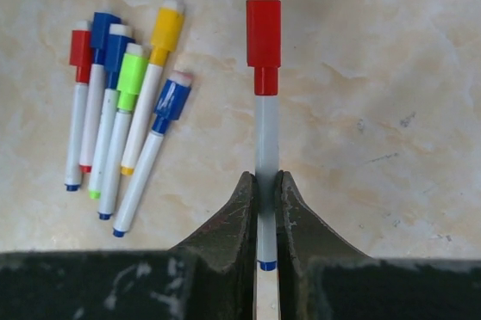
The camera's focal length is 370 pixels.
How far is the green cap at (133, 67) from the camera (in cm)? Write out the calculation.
Actual size ≈ 4.2 cm
Edges: (123, 110), (139, 45)
Size in pixels = √((139 − 123)² + (110 − 45)²) = 67 px
Depth = focal length × actual size ÷ size in pixels = 370 × 4.2 ÷ 67 = 23.2 cm
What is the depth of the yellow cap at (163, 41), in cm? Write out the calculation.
Actual size ≈ 4.2 cm
Edges: (157, 65), (175, 0)
Size in pixels = √((175 − 157)² + (65 − 0)²) = 67 px
Depth = focal length × actual size ÷ size in pixels = 370 × 4.2 ÷ 67 = 23.2 cm
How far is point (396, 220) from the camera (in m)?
0.21
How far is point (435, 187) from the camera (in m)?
0.20
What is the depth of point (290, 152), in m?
0.22
